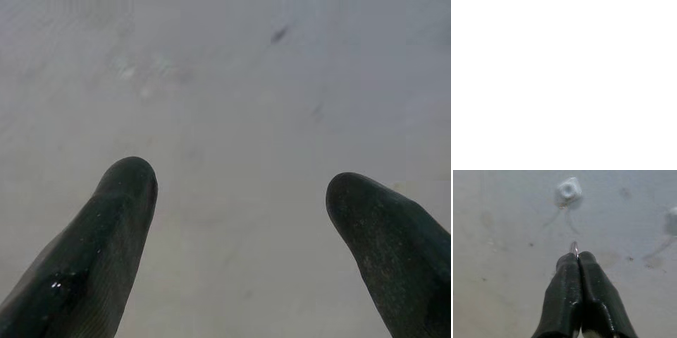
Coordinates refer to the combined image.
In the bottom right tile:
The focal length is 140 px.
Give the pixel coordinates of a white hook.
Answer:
(569, 189)

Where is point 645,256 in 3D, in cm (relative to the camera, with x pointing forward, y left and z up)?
(27.4, -15.9, -0.8)

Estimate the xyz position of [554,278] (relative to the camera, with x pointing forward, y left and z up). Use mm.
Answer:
(69, 5, -13)

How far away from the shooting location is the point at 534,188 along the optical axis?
1.166ft

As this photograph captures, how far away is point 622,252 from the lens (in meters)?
0.291

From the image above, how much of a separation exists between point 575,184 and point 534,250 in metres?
0.198

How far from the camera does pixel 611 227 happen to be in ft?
0.953

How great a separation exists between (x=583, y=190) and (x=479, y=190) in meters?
0.352

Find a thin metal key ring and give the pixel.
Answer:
(574,247)

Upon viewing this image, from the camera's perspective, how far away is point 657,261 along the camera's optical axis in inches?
10.48

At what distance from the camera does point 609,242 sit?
29.7 centimetres

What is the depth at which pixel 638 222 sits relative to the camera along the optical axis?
0.876 feet

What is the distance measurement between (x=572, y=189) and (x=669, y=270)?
25.3cm

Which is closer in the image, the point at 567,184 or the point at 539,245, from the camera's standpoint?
the point at 567,184

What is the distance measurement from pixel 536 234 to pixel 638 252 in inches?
9.72

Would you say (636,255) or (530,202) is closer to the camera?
(636,255)

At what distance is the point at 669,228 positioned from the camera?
24.7 cm

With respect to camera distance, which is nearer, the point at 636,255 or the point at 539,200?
the point at 636,255

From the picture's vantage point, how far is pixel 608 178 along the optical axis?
27.5cm
